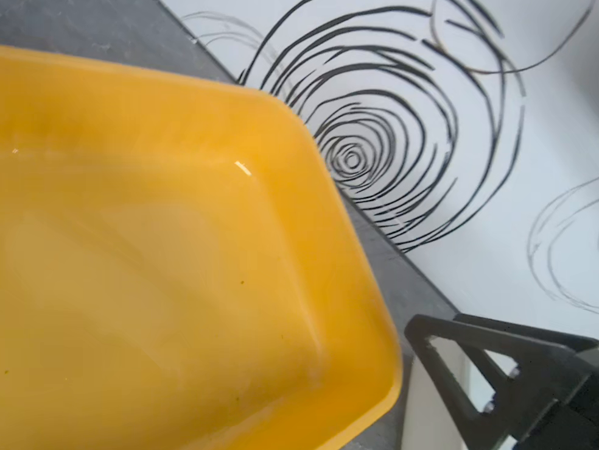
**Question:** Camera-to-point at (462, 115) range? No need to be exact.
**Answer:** 50 cm

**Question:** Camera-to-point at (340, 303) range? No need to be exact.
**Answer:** 36 cm

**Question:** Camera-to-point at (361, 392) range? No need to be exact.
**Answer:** 32 cm

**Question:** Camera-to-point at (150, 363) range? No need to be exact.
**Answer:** 25 cm

